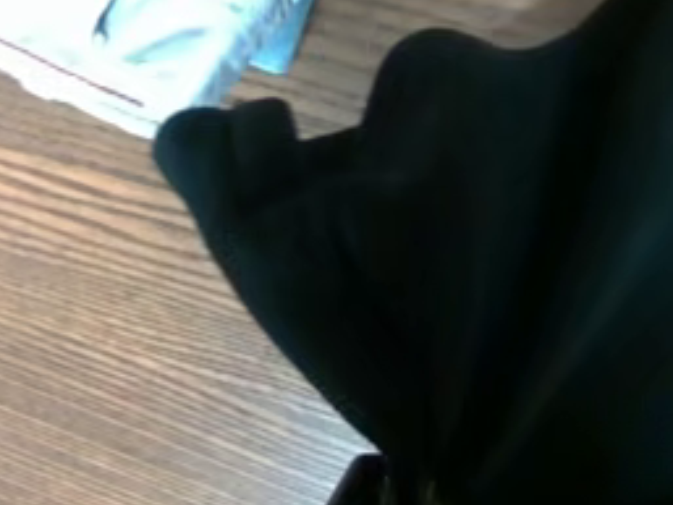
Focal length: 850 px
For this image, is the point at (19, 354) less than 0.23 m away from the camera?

Nope.

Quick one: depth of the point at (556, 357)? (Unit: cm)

I'd estimate 24.7 cm.

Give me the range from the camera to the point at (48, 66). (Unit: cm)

Depth: 21.2 cm.

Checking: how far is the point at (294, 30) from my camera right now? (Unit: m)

The camera is 0.263 m from the point at (294, 30).

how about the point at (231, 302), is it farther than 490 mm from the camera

Nope.

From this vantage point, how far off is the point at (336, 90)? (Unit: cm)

Depth: 28.4 cm.

